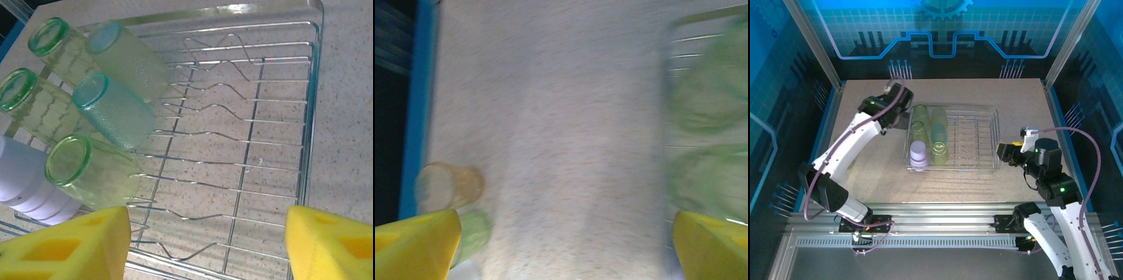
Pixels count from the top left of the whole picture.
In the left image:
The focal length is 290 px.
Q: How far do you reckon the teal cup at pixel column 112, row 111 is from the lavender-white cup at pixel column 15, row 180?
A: 13.1cm
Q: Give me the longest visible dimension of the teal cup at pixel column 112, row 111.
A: 11.4cm
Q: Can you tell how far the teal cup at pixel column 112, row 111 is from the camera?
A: 35.9cm
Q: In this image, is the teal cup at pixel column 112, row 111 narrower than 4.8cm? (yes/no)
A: no
